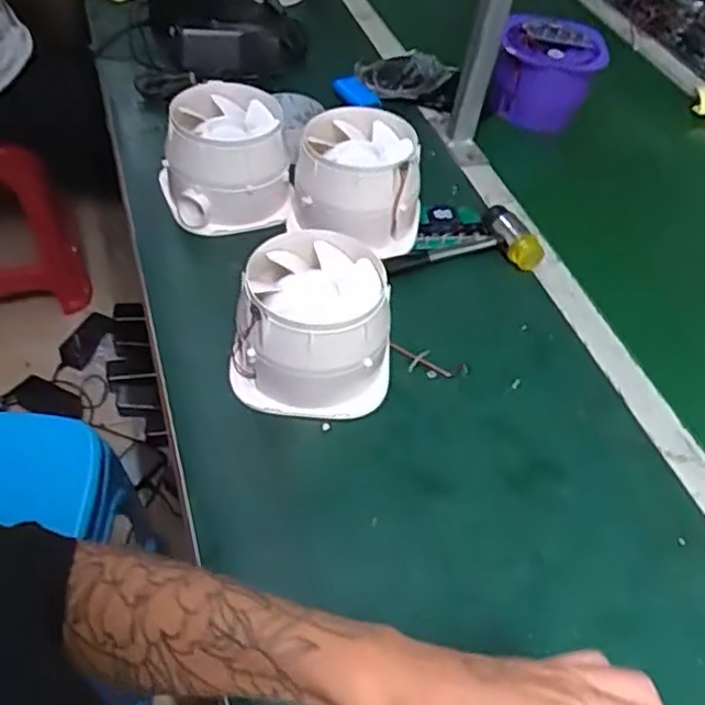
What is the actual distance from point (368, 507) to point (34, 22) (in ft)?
3.98

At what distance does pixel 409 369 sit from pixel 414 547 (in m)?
0.17

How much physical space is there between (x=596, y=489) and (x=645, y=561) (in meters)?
0.07

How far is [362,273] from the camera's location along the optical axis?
59.2cm

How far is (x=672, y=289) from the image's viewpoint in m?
1.18

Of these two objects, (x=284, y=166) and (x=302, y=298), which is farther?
(x=284, y=166)

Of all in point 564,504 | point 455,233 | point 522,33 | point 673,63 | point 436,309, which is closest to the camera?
point 564,504

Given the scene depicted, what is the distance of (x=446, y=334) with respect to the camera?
65.6cm

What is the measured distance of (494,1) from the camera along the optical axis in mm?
700

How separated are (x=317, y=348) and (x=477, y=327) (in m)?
0.19

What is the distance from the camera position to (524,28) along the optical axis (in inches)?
33.57

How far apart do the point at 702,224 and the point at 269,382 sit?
32.05 inches

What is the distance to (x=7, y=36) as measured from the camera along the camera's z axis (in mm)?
1227

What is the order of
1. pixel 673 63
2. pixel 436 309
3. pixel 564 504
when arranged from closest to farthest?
1. pixel 564 504
2. pixel 436 309
3. pixel 673 63

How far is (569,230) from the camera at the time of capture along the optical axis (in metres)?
1.16

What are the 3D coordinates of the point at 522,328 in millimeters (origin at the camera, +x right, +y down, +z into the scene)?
(161, -22, 676)

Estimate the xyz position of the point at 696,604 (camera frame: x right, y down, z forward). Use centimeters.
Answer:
(25.1, 18.3, 51.9)

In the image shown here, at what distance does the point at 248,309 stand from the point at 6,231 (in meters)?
1.11

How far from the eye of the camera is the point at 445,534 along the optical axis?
542 mm

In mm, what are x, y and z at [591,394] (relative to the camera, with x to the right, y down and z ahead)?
(215, 38, 640)

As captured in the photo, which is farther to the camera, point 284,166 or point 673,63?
point 673,63

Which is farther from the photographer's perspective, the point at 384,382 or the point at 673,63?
the point at 673,63

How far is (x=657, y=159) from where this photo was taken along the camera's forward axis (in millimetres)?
1040
